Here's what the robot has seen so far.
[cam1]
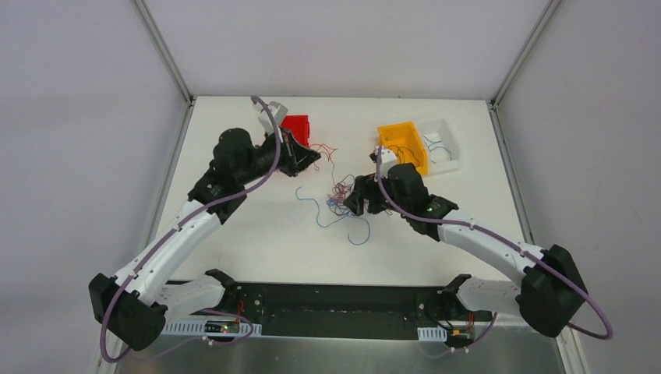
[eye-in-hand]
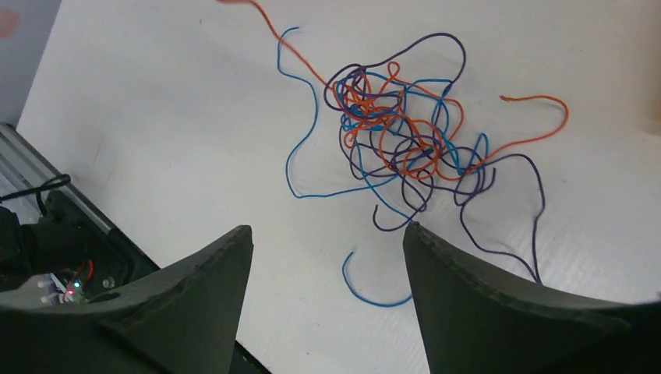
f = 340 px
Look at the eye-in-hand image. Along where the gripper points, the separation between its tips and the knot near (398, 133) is 134 millimeters.
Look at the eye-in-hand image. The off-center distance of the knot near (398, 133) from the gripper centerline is 62 millimeters to the right.
